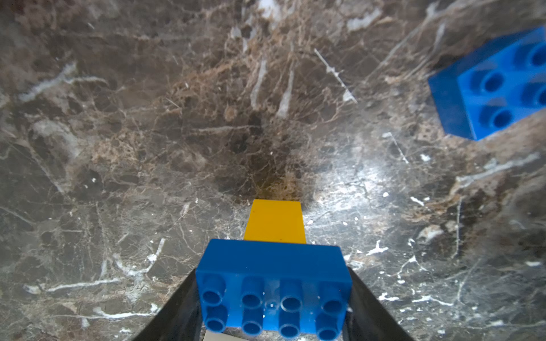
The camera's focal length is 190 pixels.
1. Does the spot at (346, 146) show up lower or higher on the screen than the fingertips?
Higher.
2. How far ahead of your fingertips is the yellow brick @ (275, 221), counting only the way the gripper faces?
2.3 cm.
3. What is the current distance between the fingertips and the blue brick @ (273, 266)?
2.0 cm.
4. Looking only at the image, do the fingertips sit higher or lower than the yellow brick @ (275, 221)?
Lower.
